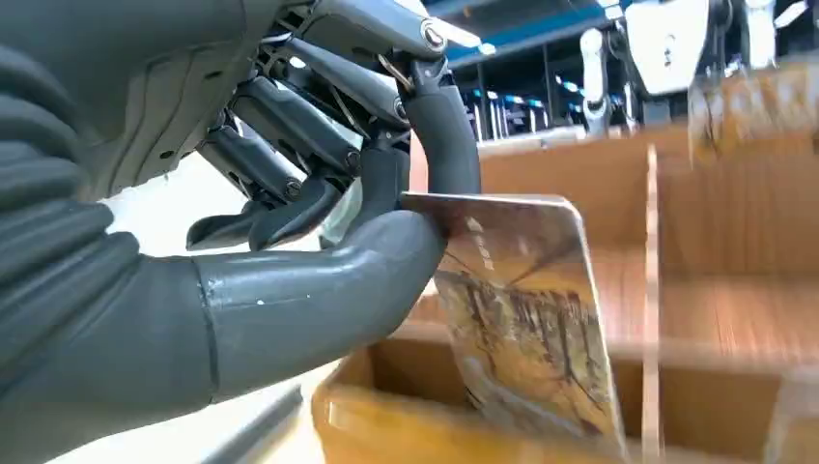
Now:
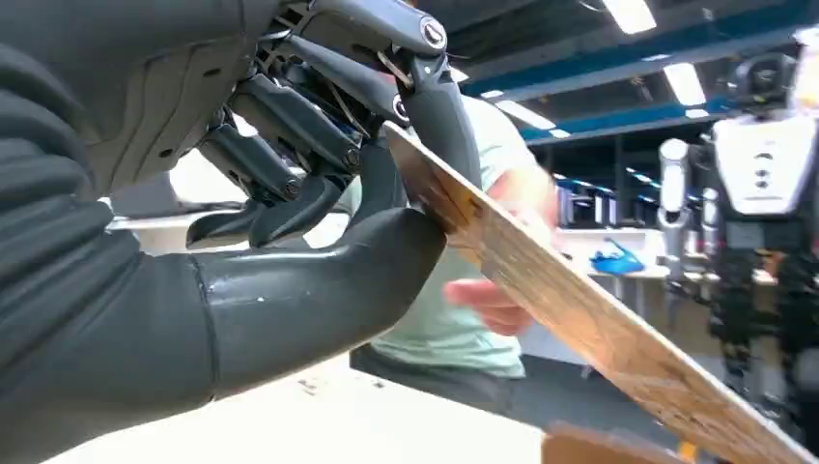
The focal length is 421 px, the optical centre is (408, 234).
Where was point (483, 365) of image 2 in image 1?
hidden
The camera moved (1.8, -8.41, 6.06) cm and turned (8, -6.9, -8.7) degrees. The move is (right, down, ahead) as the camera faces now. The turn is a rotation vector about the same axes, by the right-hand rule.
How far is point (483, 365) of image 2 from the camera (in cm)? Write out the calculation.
Same point in image 1: hidden, so can't triangulate
Depth ≈ 82.8 cm
